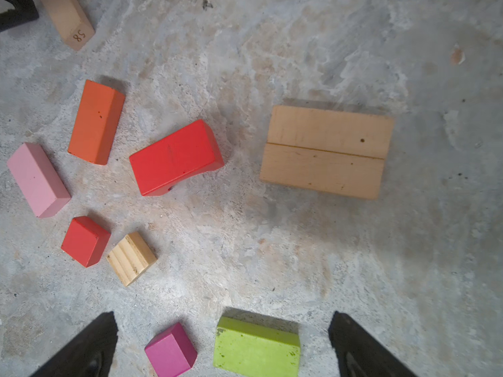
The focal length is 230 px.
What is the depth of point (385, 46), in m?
0.153
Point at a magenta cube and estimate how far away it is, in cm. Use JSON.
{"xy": [171, 354], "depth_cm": 17.8}
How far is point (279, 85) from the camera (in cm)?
16.8
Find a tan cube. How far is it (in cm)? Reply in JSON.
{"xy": [131, 258], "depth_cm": 18.4}
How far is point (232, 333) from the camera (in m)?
0.167
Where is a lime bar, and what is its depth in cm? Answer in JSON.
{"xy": [257, 351], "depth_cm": 16.4}
